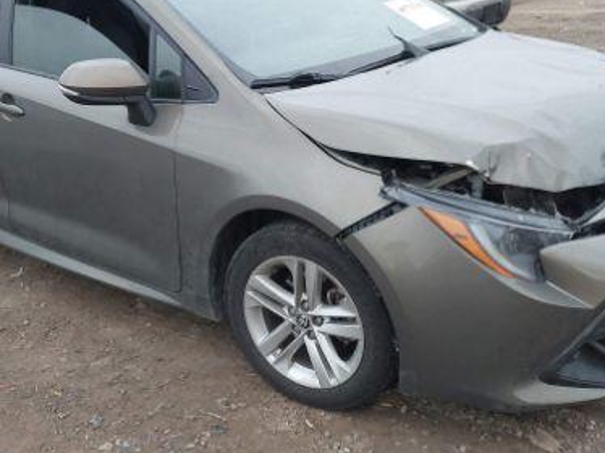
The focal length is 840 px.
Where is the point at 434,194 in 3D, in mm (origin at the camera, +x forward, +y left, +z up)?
(2572, -406, 97)

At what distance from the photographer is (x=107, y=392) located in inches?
131

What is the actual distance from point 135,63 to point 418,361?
1539 millimetres

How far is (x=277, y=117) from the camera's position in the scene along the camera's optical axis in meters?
2.86

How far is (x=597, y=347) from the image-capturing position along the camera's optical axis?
8.67ft

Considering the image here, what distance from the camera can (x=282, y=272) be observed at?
119 inches

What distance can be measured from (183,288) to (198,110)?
0.71m

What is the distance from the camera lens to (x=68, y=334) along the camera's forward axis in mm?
3778

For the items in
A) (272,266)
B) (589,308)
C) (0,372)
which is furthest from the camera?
(0,372)

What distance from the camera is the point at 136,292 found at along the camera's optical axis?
11.3 feet

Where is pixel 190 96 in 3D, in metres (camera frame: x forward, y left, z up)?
(3.07, 0.41, 0.48)

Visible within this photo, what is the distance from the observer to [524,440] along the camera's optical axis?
2.84 meters

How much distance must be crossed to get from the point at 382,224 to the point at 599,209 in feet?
2.26

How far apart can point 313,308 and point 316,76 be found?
849mm

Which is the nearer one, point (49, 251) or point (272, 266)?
point (272, 266)

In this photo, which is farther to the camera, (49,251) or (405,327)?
(49,251)

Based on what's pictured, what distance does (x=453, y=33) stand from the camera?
3.73 m

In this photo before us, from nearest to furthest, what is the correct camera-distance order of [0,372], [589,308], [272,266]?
1. [589,308]
2. [272,266]
3. [0,372]

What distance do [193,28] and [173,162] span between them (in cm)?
51

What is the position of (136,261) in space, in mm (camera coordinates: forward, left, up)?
(3403, 672, -141)

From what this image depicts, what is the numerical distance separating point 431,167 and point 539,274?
0.49 meters

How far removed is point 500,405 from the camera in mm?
2617

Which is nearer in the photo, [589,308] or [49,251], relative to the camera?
[589,308]
